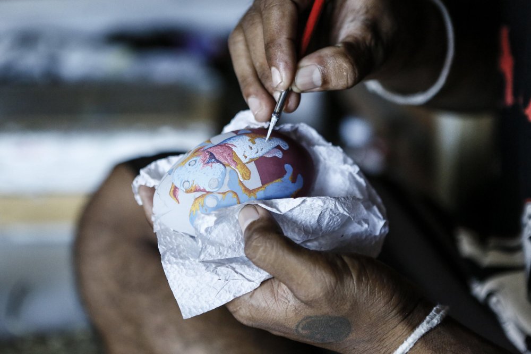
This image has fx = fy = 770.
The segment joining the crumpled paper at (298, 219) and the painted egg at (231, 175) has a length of 49 mm.
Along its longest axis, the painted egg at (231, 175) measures 100 mm.
